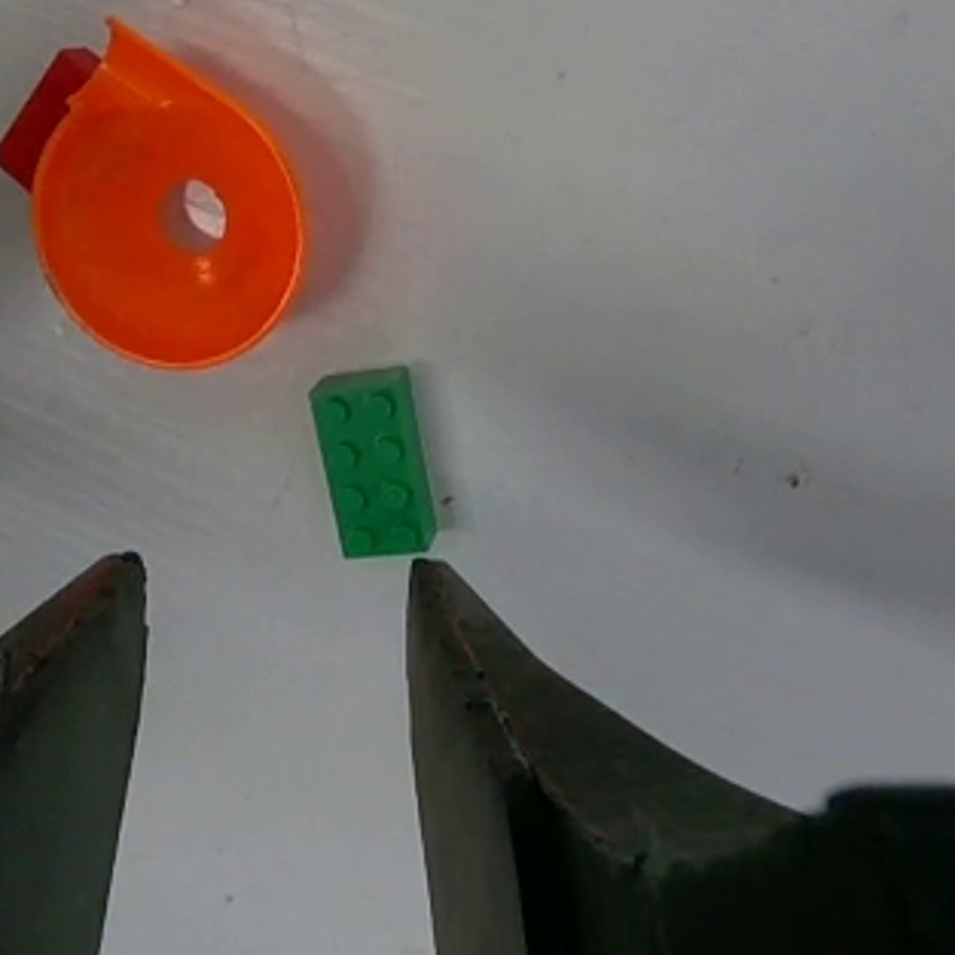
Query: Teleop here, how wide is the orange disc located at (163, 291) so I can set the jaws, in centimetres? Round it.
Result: 5cm.
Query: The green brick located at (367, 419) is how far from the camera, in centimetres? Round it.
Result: 21cm.
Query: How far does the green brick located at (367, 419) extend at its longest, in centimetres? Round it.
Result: 3cm.
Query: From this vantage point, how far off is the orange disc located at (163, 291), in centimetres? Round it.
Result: 20cm.
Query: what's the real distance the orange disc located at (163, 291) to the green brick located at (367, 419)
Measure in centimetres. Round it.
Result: 4cm.
